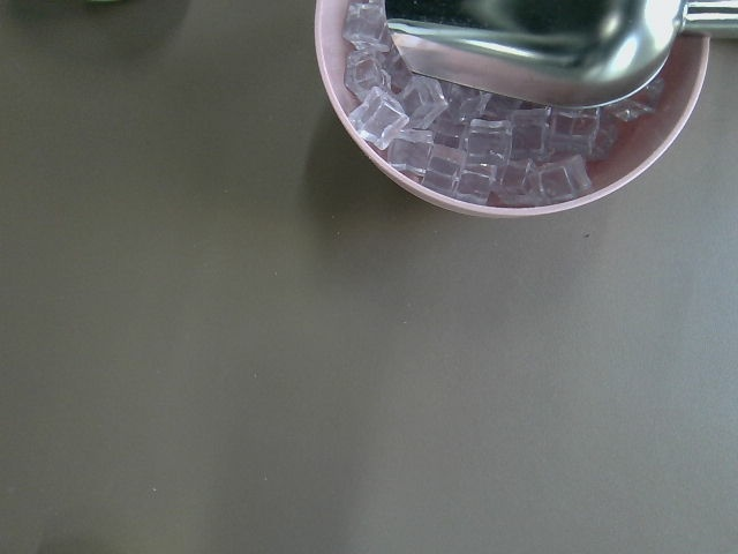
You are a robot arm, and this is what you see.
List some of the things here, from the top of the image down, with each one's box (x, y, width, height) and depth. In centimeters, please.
1. pink bowl: [315, 0, 394, 217]; 28.4 cm
2. metal ice scoop: [385, 0, 353, 107]; 25.9 cm
3. clear ice cube: [342, 2, 50, 50]; 30.6 cm
4. clear ice cube: [384, 45, 29, 47]; 30.5 cm
5. clear ice cube: [345, 48, 46, 52]; 30.6 cm
6. clear ice cube: [399, 75, 48, 54]; 30.1 cm
7. clear ice cube: [605, 77, 59, 45]; 29.2 cm
8. clear ice cube: [442, 82, 49, 40]; 30.2 cm
9. clear ice cube: [348, 87, 61, 63]; 29.5 cm
10. clear ice cube: [482, 95, 40, 25]; 30.2 cm
11. clear ice cube: [510, 107, 41, 53]; 30.1 cm
12. clear ice cube: [548, 108, 53, 48]; 29.7 cm
13. clear ice cube: [587, 110, 32, 50]; 30.8 cm
14. clear ice cube: [430, 112, 38, 37]; 30.5 cm
15. clear ice cube: [464, 119, 48, 46]; 30.3 cm
16. clear ice cube: [387, 129, 47, 48]; 30.7 cm
17. clear ice cube: [422, 144, 44, 53]; 30.5 cm
18. clear ice cube: [537, 155, 56, 48]; 28.6 cm
19. clear ice cube: [492, 159, 53, 48]; 29.7 cm
20. clear ice cube: [454, 164, 44, 41]; 30.2 cm

